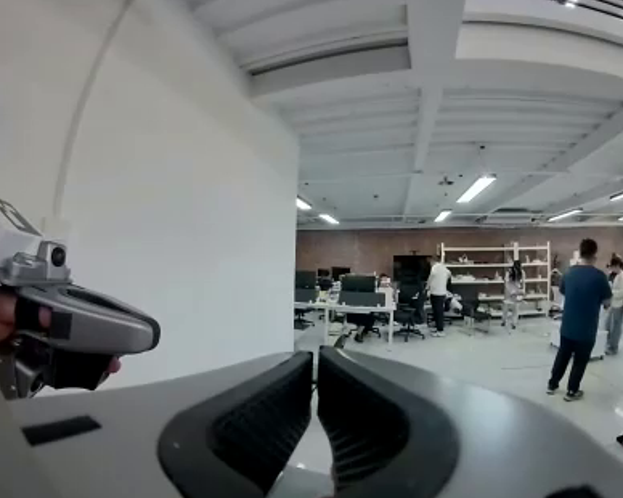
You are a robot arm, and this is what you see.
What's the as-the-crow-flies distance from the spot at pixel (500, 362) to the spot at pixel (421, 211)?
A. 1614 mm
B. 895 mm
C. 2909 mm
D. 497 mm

C

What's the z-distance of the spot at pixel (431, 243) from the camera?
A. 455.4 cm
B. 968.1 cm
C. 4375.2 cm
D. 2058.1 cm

A

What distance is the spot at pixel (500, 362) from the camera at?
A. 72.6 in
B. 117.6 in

B

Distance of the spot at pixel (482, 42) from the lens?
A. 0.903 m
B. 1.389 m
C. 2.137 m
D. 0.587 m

A

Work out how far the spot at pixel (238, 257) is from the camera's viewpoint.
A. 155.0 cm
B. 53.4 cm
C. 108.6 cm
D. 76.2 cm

A

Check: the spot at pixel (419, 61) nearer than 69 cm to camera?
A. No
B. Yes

A

